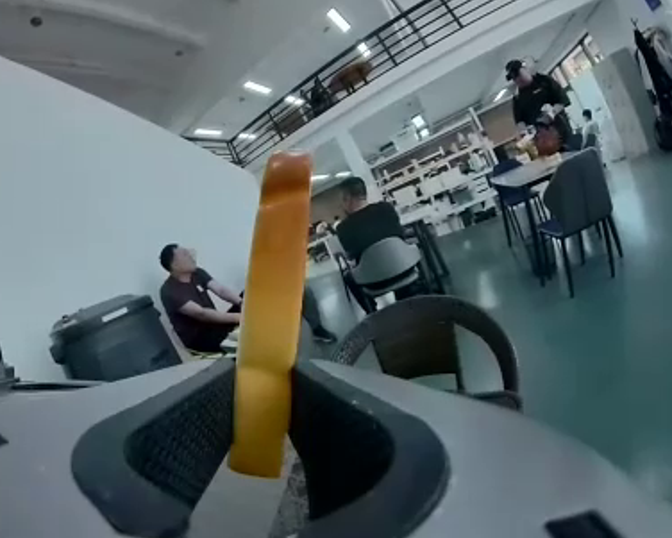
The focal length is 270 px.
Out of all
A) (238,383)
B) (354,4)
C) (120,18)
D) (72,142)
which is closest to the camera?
(238,383)

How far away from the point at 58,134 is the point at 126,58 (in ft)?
13.917

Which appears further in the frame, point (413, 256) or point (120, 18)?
point (120, 18)

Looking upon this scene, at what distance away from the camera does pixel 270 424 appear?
0.103 m

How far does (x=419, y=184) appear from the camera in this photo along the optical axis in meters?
4.419

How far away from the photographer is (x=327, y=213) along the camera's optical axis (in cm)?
777.1

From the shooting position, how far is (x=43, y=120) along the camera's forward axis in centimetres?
111.2

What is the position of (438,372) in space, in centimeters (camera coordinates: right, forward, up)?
(34.5, 90.4, -34.1)

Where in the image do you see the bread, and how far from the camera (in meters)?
(263,308), 0.104 meters

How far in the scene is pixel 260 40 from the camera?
438.4 centimetres

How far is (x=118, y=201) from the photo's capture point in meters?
1.683

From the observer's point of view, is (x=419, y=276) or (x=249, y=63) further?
(x=249, y=63)

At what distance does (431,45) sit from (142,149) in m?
4.368

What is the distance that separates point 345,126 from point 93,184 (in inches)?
156.39

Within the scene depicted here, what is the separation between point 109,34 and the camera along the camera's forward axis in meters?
2.611

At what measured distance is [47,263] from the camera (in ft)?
3.680

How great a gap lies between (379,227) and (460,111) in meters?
5.973

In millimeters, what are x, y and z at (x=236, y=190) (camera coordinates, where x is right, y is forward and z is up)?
(-1175, 3018, 946)
